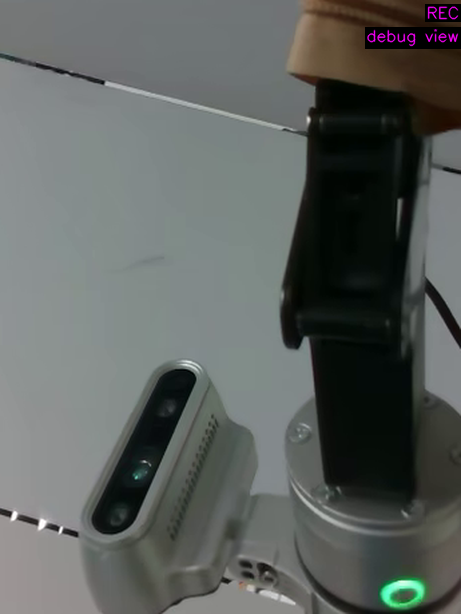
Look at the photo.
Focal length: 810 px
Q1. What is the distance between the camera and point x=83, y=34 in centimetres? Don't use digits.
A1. Seventy-six centimetres

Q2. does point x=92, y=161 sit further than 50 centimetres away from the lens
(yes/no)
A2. Yes

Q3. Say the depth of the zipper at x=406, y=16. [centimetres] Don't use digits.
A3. Eighteen centimetres

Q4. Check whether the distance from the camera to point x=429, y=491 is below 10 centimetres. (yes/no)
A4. No

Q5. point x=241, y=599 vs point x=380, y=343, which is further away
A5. Point x=241, y=599

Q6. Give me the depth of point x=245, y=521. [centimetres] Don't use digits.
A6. Thirty centimetres

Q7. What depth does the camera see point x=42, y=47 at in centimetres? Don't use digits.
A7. Seventy-nine centimetres

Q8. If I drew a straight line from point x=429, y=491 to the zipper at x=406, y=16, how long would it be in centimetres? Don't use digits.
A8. Fourteen centimetres

